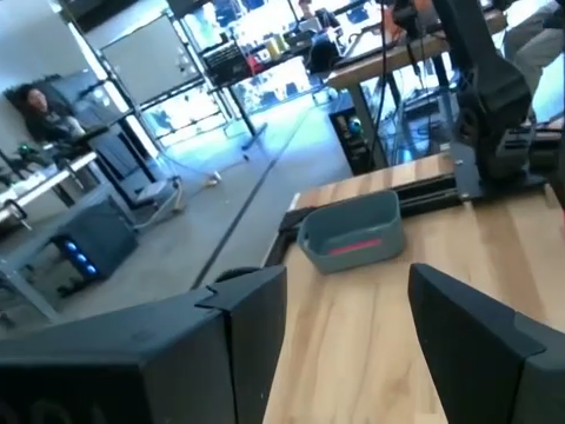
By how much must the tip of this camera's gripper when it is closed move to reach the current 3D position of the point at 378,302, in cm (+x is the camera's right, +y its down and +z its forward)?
(10.3, 9.4, 36.5)

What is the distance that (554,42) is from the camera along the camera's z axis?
1.772 metres

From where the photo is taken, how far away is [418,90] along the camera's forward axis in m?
2.884

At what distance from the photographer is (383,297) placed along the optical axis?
0.477m

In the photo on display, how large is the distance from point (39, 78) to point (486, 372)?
16.322 ft

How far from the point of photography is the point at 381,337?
1.397ft

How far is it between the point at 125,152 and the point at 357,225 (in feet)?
13.510

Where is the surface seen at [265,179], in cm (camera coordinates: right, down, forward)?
(-14.8, -29.2, 347.9)

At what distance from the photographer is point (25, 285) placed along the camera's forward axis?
2957 mm

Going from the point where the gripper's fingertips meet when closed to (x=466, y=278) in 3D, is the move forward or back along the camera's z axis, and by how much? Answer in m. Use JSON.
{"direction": "forward", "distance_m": 0.329}

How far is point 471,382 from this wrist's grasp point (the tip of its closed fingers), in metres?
0.044

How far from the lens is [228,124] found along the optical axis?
16.017 feet

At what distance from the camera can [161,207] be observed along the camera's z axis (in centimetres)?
389.2

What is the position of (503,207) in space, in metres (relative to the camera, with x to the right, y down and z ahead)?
(0.308, -0.006, 0.509)

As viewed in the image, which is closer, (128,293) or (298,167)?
(128,293)

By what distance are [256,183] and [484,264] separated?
3.114m

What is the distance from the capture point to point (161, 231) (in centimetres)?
356.9

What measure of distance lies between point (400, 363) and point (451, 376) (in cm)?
34.4

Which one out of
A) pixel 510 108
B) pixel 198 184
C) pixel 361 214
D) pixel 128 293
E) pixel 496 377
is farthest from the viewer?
pixel 198 184

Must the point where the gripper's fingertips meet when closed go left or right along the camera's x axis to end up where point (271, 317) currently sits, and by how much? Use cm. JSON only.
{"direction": "left", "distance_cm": 2.1}

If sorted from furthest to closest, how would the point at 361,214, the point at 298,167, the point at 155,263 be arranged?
the point at 298,167, the point at 155,263, the point at 361,214

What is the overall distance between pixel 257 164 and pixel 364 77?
90.38 inches

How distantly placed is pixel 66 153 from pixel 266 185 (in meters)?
1.855

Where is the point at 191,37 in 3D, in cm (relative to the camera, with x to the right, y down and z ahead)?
(-99.1, -191.3, 425.4)

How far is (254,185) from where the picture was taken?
137.37 inches

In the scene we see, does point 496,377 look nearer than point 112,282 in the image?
Yes

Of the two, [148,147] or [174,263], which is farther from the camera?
[148,147]
